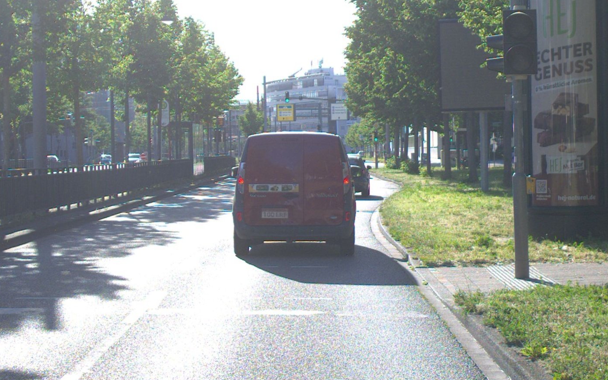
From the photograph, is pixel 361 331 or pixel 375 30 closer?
pixel 361 331

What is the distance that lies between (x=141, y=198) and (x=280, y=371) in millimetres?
34430

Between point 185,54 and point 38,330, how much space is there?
36.3 meters

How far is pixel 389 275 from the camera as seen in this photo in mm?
18931

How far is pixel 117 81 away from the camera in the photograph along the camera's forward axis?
134 ft

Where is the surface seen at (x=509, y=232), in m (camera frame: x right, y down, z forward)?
(3.61, 0.75, 26.11)

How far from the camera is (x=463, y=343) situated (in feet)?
40.9

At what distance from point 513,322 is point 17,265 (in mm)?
10214

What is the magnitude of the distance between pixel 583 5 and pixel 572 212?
318cm

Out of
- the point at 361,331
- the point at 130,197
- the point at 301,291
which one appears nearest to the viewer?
the point at 361,331

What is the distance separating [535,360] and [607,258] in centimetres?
1001

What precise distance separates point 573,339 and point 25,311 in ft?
19.4

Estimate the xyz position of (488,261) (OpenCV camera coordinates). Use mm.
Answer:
(2524, 969, 20383)

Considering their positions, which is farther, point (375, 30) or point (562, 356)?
point (375, 30)

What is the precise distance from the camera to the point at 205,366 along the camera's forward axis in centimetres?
1095

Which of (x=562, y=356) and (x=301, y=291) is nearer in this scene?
(x=562, y=356)

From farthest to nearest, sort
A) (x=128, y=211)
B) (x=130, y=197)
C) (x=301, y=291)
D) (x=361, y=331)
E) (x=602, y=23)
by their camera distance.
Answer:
1. (x=130, y=197)
2. (x=128, y=211)
3. (x=602, y=23)
4. (x=301, y=291)
5. (x=361, y=331)

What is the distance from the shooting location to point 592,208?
2287 centimetres

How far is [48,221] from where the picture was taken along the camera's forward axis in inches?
1141

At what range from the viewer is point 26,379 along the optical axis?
10363 mm

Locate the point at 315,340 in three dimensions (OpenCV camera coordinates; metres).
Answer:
(0.10, 1.26, 12.60)

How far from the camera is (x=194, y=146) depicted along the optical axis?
69.5 meters

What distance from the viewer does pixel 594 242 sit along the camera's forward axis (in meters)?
22.0
